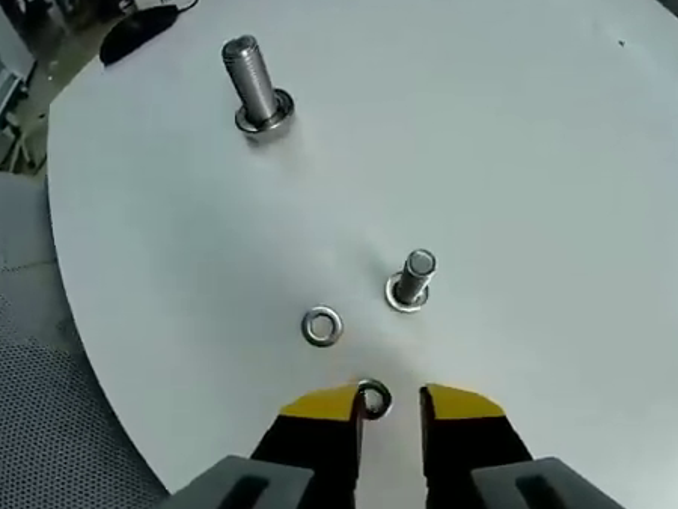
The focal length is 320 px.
Relative to the camera, the white table at pixel (x=555, y=113) is deeper than point (x=615, y=390) by 59 mm.
From the camera, point (x=484, y=56) is more distant than point (x=636, y=333) by 73 mm.
Of point (x=562, y=484) and point (x=496, y=38), the one farther from the camera is point (x=496, y=38).
Point (x=582, y=86) appears at a camera distance of 185 mm.
In this image, the depth of point (x=180, y=271) is roughly 167 mm.
